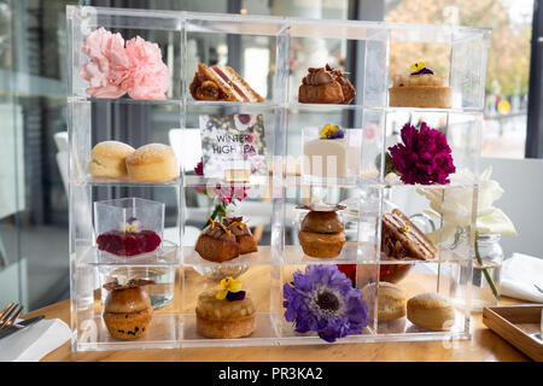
**Question:** I'd like to know the width of the clear acrylic display stand. A rough figure will do.
**Answer:** My estimate is 446 millimeters.

**Question:** What does the small glass cup at column 128, row 223 measure across? A rough figure will do.
**Answer:** 71 millimeters wide.

